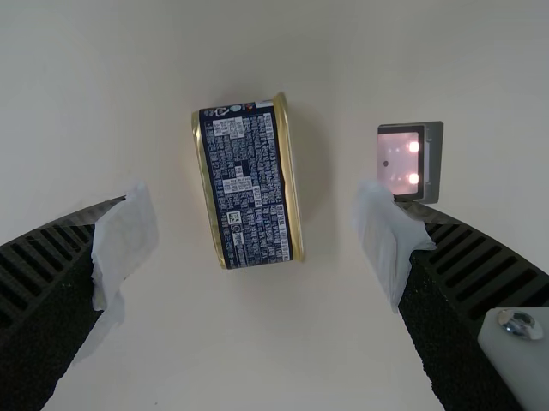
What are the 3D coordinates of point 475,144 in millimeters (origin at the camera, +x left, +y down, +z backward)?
(-150, -46, -249)

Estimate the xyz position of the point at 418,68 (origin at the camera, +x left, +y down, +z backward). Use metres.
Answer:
(-0.099, -0.094, -0.230)

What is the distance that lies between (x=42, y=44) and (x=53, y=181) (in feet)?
0.26

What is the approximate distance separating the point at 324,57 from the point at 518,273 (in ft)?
0.60

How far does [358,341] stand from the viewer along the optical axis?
273 mm

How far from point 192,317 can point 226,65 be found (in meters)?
0.18

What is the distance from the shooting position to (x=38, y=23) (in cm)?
19.0

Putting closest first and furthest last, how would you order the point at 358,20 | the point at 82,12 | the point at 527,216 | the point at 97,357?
1. the point at 82,12
2. the point at 358,20
3. the point at 97,357
4. the point at 527,216

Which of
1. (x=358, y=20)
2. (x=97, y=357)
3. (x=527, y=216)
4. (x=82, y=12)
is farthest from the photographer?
(x=527, y=216)

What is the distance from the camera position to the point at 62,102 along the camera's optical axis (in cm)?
20.1

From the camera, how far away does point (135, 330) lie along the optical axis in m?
0.24

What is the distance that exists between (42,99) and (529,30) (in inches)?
12.87

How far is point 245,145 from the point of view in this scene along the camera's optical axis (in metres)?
0.17

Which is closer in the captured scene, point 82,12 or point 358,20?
point 82,12

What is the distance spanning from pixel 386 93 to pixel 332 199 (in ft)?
0.27

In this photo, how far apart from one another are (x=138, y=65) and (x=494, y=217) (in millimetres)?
282

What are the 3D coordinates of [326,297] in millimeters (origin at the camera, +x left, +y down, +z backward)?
(-40, 71, -259)

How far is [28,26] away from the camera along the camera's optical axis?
18.9cm

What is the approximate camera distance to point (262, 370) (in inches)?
10.48

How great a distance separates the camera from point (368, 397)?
28.8cm

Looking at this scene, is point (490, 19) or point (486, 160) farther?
point (486, 160)

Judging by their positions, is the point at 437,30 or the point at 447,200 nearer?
the point at 437,30

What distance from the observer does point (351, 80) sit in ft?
0.74
